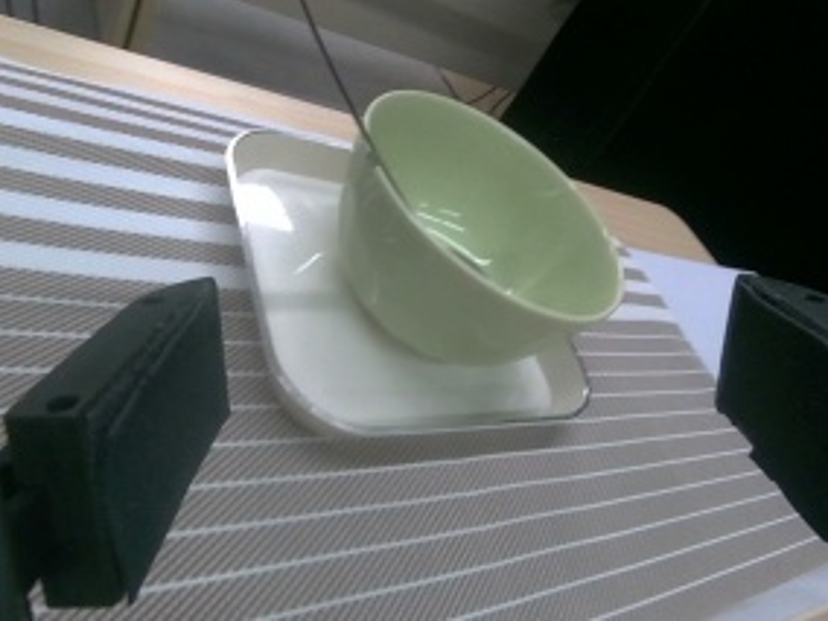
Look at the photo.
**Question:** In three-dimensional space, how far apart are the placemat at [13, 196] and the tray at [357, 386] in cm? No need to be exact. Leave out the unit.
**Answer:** 13

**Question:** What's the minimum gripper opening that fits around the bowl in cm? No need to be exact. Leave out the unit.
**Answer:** 10

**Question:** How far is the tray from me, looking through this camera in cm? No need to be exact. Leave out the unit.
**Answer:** 23

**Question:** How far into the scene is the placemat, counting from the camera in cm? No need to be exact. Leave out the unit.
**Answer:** 21

